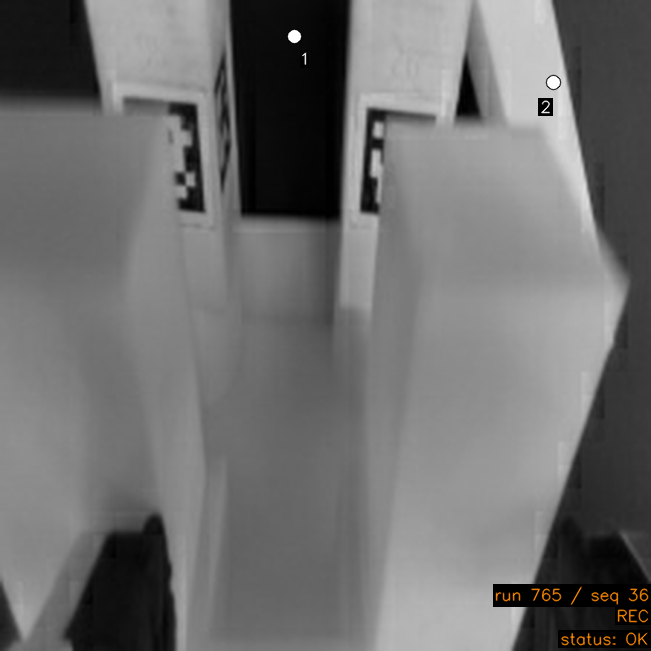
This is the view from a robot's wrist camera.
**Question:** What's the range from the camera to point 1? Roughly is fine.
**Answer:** Roughly 17 cm

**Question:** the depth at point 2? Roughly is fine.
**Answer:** Roughly 15 cm

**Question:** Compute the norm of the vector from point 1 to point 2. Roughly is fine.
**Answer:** Roughly 9 cm

